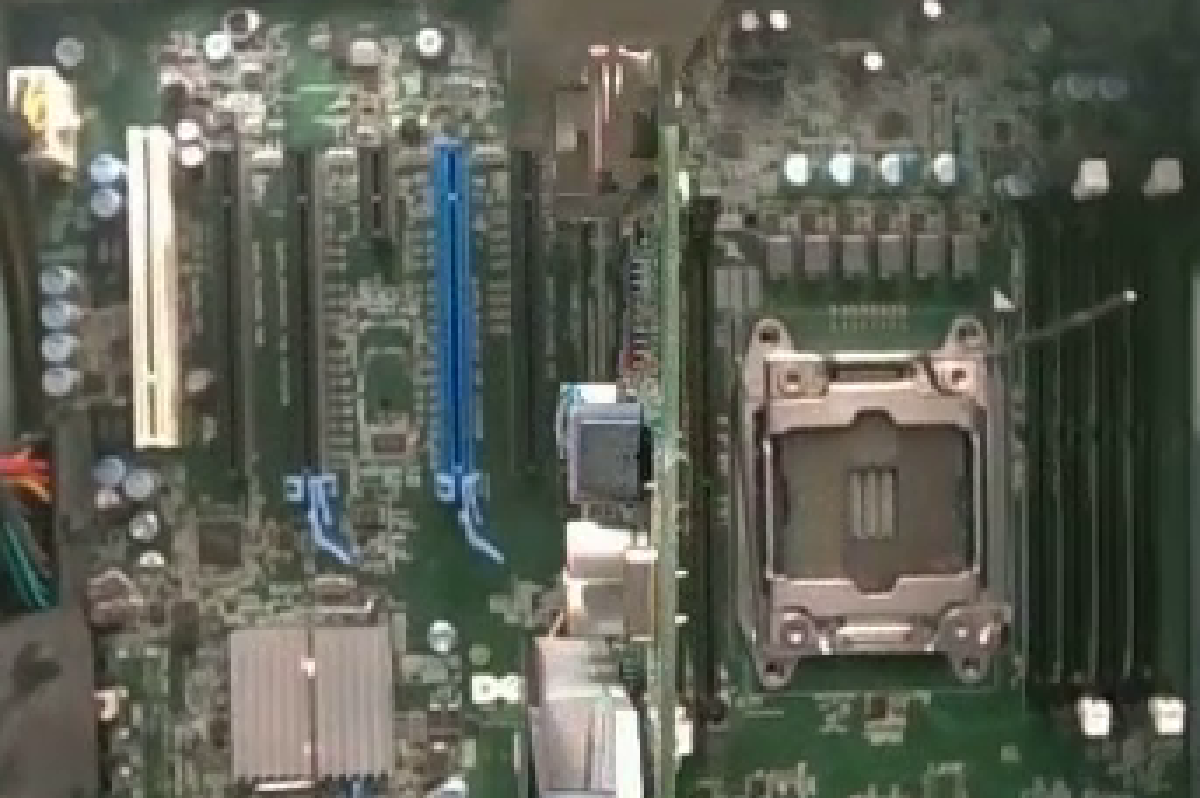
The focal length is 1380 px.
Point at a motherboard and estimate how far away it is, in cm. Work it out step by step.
Location: (358, 351)
Opposite edges: (95, 520), (1173, 439)
Size in pixels = sqrt((1173 - 95)^2 + (520 - 439)^2) = 1081 px
Actual size: about 30.3 cm
Depth = focal length * actual size / size in pixels = 1380 * 30.3 / 1081 = 38.7 cm
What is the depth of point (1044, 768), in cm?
39.1
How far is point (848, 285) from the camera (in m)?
0.39
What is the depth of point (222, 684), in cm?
38.6
